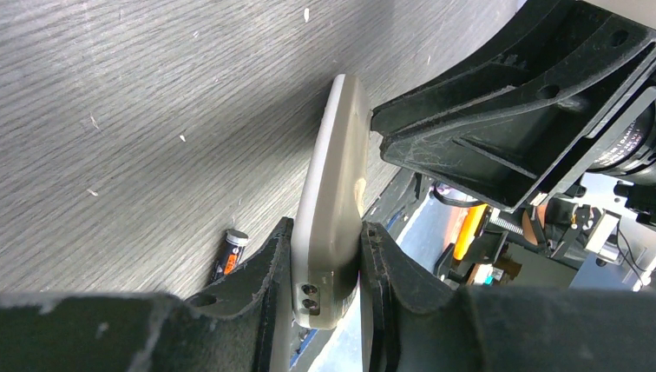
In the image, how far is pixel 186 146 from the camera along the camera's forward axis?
0.141 m

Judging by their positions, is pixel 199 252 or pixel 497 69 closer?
pixel 199 252

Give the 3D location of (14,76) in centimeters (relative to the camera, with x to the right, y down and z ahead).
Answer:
(-7.5, -2.6, 9.1)

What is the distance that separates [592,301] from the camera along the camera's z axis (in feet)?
0.110

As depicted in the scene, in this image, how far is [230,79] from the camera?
147mm

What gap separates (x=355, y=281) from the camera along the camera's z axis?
0.421 ft

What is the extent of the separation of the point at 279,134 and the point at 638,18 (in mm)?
185

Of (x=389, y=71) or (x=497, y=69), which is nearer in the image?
(x=497, y=69)

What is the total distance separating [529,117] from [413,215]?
0.984 feet

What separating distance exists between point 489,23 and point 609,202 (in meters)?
0.253

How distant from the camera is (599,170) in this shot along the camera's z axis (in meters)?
0.217

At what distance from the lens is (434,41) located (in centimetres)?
31.9

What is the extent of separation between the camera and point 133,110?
11.9 cm

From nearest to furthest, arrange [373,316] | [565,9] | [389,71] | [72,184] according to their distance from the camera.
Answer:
[373,316] → [72,184] → [565,9] → [389,71]

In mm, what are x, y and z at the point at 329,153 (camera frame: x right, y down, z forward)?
(1, -13, 144)

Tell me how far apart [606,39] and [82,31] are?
19.4 centimetres

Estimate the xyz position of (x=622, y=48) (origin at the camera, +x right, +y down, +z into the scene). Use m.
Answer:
(0.122, -0.057, 0.149)

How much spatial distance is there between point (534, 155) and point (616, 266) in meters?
0.921

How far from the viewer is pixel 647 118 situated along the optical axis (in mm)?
192

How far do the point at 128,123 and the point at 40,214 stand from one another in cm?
3.5

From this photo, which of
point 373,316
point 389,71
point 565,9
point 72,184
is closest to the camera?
point 373,316

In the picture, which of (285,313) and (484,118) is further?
(484,118)

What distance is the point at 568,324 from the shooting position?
0.106 ft
